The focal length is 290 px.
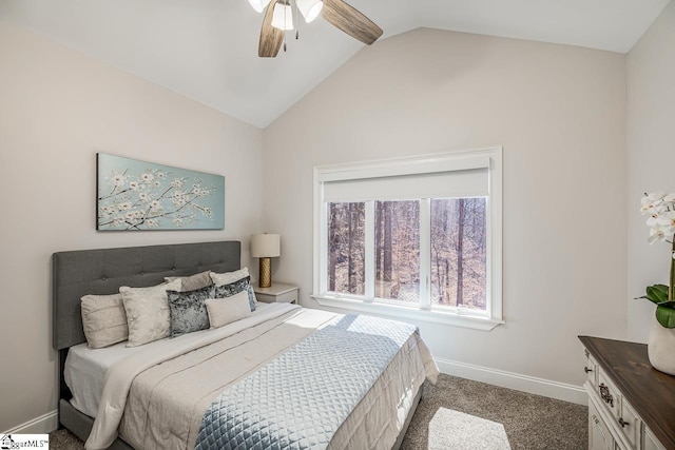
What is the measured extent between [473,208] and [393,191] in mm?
743

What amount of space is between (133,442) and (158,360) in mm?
377

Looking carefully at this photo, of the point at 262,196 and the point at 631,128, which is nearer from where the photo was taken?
the point at 631,128

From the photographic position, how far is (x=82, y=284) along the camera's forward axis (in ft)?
6.57

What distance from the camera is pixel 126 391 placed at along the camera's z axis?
4.95 ft

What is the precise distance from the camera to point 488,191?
8.25 ft

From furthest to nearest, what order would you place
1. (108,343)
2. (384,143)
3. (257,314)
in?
(384,143) → (257,314) → (108,343)

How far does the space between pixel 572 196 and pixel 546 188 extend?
18cm

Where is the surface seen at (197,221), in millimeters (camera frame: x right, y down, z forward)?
(-1387, -31, 2885)

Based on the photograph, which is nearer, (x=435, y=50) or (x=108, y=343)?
(x=108, y=343)

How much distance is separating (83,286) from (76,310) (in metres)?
0.16

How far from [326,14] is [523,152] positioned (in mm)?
1856

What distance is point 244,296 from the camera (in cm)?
243

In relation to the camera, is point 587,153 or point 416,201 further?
point 416,201

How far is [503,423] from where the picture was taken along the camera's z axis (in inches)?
80.7

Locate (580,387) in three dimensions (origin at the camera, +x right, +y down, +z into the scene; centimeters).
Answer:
(187, 125, 223)

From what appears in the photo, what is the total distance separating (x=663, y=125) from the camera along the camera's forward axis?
5.45ft

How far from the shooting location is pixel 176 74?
8.39ft

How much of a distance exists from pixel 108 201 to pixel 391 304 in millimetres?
2646

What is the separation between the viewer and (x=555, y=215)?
90.6 inches

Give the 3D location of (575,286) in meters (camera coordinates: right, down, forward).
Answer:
(1.84, 0.47, 2.25)

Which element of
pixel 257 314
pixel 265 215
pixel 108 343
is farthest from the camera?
pixel 265 215

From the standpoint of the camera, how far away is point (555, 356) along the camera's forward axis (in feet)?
7.61
